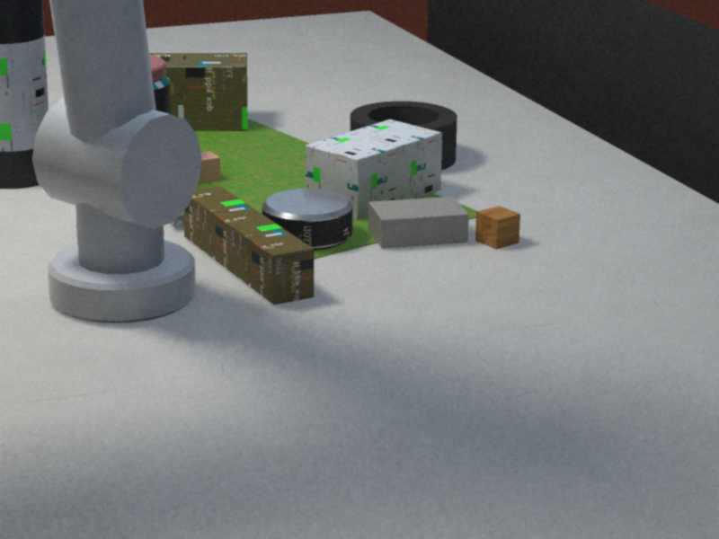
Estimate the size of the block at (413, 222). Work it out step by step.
Physical span: about 9.5 cm
Endpoints: (368, 225), (469, 219)
Span in pixels = sqrt((469 - 368)^2 + (225 - 219)^2) = 101 px
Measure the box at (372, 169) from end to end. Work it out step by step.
Physical span: about 14.2 cm
Endpoints: (311, 188), (441, 148)
Span in pixels = sqrt((441 - 311)^2 + (188 - 148)^2) = 136 px
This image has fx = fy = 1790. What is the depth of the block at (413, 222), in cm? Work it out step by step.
Depth = focal length * physical span / span in pixels = 1790 * 9.5 / 101 = 168.4 cm
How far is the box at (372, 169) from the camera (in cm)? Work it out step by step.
Depth = focal length * physical span / span in pixels = 1790 * 14.2 / 136 = 186.9 cm
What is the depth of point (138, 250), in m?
1.494
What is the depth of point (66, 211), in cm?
175.1
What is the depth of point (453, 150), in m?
1.894
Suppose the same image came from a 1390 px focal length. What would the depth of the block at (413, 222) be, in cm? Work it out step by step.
Depth = focal length * physical span / span in pixels = 1390 * 9.5 / 101 = 130.7 cm
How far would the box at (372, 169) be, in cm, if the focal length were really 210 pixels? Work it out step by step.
Depth = focal length * physical span / span in pixels = 210 * 14.2 / 136 = 21.9 cm
